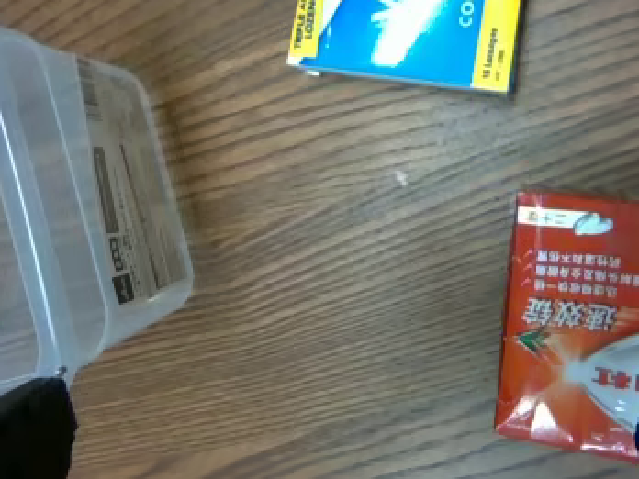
Question: The box at [628, 267] sits toward which compass direction, east or west, if this photo was taken with the camera level and looking north?
Answer: east

Question: Before grasping, the arm should get the box at [628, 267] into the image centre. Should the camera yaw right or left?
Answer: right

